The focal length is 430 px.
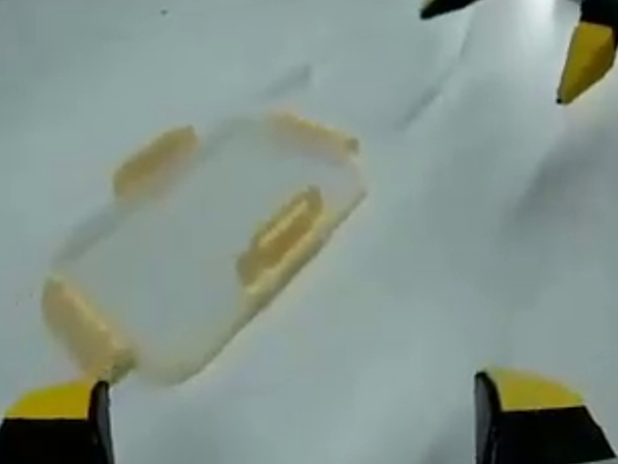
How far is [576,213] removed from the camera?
0.788ft

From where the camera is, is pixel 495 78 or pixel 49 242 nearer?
pixel 49 242

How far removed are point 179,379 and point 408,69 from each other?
0.314 m

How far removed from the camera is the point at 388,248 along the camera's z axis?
22.5 cm

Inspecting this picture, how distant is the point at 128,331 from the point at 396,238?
145 mm

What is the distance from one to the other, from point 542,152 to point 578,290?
12.2cm

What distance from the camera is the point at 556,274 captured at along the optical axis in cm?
21.0

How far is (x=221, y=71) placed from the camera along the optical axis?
35.6cm

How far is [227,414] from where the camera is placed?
0.545 ft

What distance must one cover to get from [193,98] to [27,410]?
0.289 metres

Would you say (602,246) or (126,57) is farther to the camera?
(126,57)

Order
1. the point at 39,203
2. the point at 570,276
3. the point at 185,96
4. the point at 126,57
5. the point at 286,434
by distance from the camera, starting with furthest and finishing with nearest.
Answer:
the point at 126,57 → the point at 185,96 → the point at 39,203 → the point at 570,276 → the point at 286,434

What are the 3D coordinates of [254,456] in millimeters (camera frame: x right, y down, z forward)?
(-21, 90, 154)

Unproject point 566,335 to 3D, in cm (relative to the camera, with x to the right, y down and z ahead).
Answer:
(12.9, 5.5, 18.5)

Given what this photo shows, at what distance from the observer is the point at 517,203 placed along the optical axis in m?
0.247

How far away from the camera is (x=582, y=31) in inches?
6.99

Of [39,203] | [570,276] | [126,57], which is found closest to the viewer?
[570,276]

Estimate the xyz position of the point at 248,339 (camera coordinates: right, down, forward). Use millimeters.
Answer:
(-27, 49, 190)

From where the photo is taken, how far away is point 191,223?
23.5cm

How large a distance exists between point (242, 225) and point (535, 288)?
6.42 inches

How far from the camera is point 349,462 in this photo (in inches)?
6.03

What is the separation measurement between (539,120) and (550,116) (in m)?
0.016

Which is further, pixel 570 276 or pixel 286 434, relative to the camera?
pixel 570 276
